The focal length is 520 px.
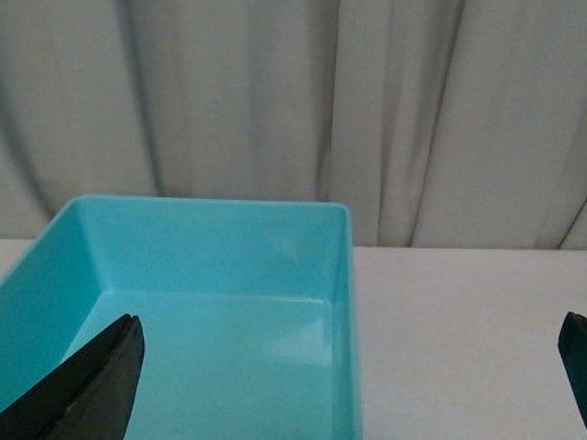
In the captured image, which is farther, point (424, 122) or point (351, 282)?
point (424, 122)

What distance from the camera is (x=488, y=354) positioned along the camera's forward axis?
0.43 meters

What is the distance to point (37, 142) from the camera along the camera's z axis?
1.654ft

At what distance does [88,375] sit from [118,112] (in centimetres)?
41.8

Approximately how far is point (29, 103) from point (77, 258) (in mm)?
159

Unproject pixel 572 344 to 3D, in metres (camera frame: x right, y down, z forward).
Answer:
(0.053, 0.024, 0.098)

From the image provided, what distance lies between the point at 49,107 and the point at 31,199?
0.11m

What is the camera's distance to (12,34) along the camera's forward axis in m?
0.44

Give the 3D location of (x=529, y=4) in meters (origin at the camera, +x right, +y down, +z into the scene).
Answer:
(0.186, -0.170, 0.401)

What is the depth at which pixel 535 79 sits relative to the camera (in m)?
0.44

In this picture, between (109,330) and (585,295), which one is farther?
(585,295)

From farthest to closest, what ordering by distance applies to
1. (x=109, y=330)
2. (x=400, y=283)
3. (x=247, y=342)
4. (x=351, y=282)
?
(x=400, y=283) → (x=247, y=342) → (x=351, y=282) → (x=109, y=330)

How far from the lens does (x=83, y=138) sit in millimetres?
476

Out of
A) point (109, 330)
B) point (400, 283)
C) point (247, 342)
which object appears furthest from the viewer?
point (400, 283)

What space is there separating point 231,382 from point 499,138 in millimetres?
316

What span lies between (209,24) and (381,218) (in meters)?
0.25

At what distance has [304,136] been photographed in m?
0.49

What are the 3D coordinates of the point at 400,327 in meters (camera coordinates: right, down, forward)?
(0.094, 0.095, 0.458)

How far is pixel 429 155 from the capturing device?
1.632 ft

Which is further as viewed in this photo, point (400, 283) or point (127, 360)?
point (400, 283)

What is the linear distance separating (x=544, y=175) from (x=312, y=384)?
0.983 ft

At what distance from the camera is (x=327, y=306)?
47.1cm

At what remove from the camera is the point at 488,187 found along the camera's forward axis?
0.51 metres
